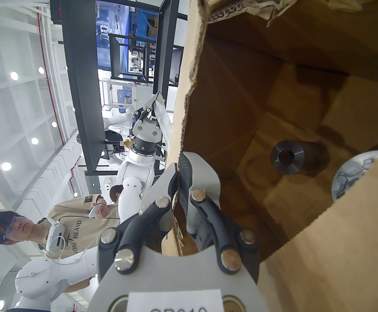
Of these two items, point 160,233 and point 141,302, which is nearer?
point 141,302

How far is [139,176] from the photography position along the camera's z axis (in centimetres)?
40.2

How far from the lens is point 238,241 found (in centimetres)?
6.3

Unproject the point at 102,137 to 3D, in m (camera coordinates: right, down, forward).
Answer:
(-0.510, -0.089, 0.859)

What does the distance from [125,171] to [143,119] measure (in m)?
0.156

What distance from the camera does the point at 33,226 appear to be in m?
0.783

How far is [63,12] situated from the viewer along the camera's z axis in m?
0.381

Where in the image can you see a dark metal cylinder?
(298, 158)

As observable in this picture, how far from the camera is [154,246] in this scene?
7.2 centimetres

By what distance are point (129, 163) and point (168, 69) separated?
0.359m

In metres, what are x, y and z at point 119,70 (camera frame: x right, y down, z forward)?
(-0.671, -0.827, 1.392)

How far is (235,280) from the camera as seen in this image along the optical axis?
0.162 ft

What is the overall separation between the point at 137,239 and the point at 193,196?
3.4cm

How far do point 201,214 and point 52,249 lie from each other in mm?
1135

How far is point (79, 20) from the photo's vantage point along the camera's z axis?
18.18 inches

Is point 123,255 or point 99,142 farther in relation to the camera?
point 99,142

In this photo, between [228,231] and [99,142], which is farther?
[99,142]

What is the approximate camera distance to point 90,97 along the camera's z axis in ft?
2.135
